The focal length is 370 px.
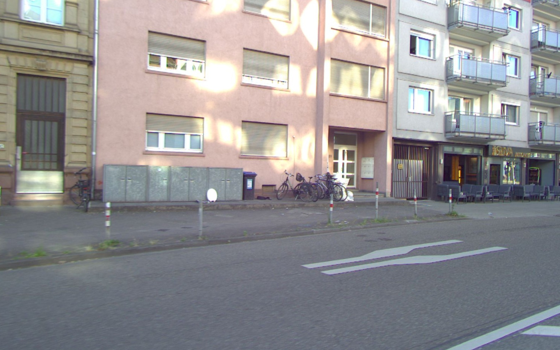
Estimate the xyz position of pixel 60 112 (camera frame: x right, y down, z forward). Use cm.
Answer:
(-736, -200, 1231)

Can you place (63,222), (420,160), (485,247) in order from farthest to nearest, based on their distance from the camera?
(420,160) > (63,222) > (485,247)

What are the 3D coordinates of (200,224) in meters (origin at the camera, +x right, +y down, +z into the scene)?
(-2.02, 1.21, 9.44)

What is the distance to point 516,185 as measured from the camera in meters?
22.0

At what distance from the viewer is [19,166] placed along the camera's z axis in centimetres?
1188

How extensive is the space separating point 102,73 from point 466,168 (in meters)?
23.1

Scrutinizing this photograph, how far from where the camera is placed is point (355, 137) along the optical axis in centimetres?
2004

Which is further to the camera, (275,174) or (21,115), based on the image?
(275,174)

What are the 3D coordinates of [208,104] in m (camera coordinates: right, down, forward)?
(-2.79, -2.65, 14.52)

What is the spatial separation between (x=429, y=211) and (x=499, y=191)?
9.74m

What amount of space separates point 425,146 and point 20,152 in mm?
18937

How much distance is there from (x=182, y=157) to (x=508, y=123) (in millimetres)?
19939

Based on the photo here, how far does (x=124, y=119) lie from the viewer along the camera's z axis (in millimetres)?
13151

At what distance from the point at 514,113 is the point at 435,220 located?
15.3m

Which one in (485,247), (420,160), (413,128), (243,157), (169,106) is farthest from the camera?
(420,160)

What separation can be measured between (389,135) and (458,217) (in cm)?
591

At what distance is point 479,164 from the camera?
22384 millimetres

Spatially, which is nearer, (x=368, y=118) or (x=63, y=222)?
(x=63, y=222)

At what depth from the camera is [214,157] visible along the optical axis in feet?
48.4

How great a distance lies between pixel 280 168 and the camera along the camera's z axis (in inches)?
635

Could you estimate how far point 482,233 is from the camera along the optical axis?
1000 cm

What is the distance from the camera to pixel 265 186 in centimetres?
1599

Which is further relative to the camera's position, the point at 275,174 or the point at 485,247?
the point at 275,174
